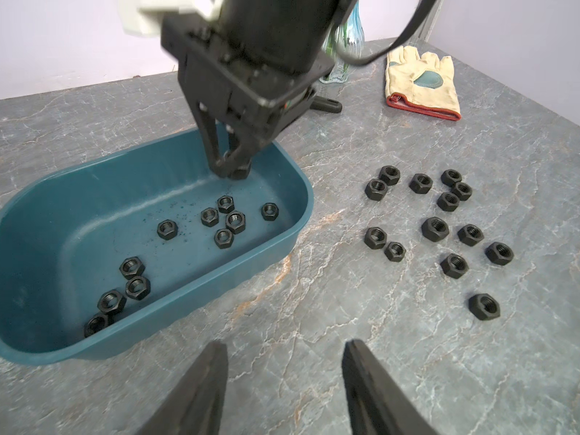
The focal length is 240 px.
Estimate the distance from the fingertips to the storage box near x=44, y=226. I need it in millimetres.
262
